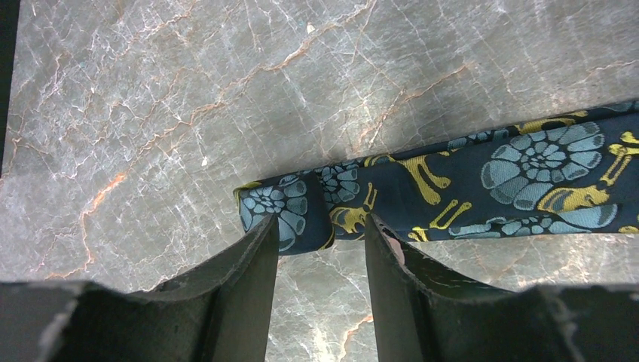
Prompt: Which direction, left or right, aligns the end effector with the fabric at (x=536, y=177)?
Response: right

